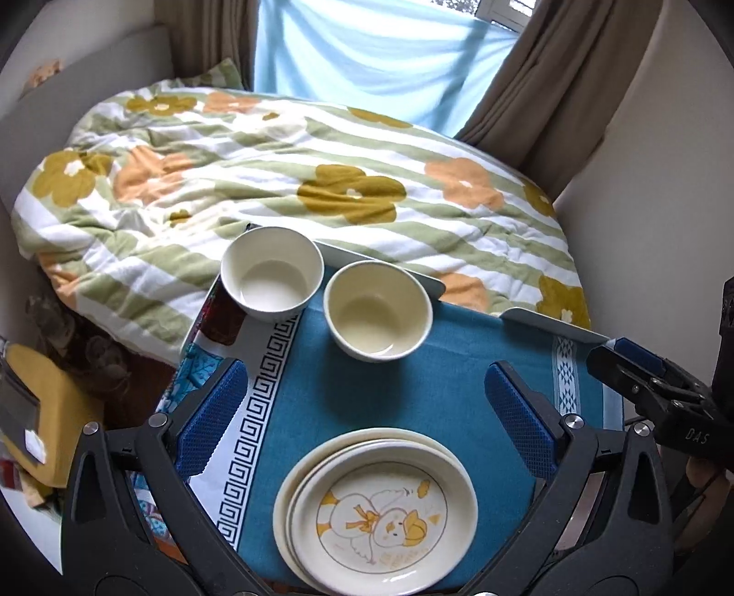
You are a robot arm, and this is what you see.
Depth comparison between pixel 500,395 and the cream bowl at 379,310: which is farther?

That would be the cream bowl at 379,310.

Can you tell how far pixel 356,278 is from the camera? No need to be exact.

Looks like 31 centimeters.

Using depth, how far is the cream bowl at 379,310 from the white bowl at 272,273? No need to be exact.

It's about 14 centimeters.

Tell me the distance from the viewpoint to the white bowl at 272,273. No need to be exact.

Its depth is about 33 centimeters.

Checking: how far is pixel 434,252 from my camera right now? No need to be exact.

67 centimeters or so.

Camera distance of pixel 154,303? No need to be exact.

Around 45 centimeters.

